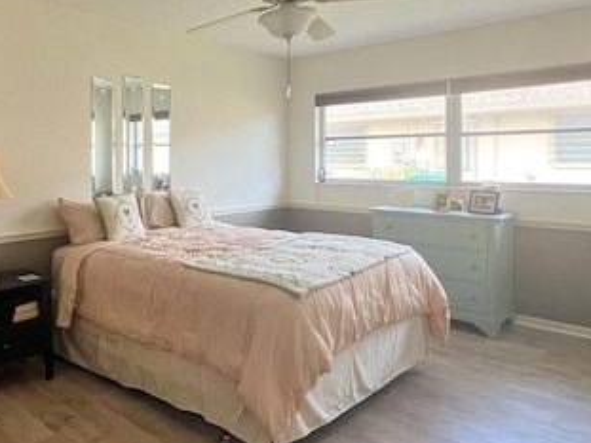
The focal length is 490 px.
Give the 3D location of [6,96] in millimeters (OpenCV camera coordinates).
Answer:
(-1948, -839, 2913)

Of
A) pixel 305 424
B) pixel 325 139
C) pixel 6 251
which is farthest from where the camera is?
pixel 325 139

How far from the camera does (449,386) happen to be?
10.6 feet

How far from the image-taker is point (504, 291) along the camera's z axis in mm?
4251

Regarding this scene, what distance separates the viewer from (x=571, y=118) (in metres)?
4.24

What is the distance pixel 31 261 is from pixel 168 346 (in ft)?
4.49

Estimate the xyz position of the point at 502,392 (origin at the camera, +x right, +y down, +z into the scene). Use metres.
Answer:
(1.11, 0.94, 3.19)

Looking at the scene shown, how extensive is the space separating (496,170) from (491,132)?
1.08ft

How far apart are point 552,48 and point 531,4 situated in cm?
44

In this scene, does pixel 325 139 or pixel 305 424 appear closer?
pixel 305 424

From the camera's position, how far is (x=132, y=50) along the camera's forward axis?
3724 mm

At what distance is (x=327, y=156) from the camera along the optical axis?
17.9 ft

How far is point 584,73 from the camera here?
405 centimetres

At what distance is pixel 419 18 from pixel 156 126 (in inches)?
90.8

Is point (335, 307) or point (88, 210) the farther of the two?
point (88, 210)

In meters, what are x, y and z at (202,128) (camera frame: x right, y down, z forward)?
(-0.90, -0.89, 4.45)

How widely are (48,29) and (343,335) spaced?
2805mm

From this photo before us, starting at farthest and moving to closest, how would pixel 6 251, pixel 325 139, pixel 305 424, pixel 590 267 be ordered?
pixel 325 139, pixel 590 267, pixel 6 251, pixel 305 424

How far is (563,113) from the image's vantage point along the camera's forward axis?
4253 mm

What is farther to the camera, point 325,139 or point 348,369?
point 325,139

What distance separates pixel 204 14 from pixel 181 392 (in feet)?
8.73

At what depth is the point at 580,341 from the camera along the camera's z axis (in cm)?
412

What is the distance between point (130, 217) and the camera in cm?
341
